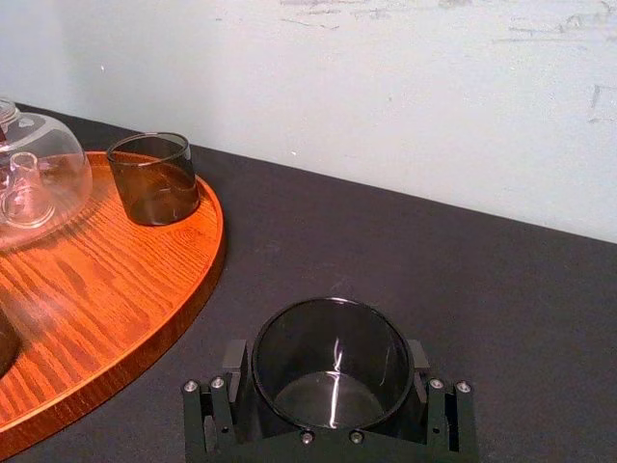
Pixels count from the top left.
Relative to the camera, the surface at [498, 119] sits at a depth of 31.4 cm.
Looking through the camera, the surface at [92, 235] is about 32.2 cm away.
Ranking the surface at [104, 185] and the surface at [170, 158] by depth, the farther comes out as the surface at [104, 185].
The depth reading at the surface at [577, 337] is 23.5 cm.
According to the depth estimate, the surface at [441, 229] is 33.2 cm from the camera.
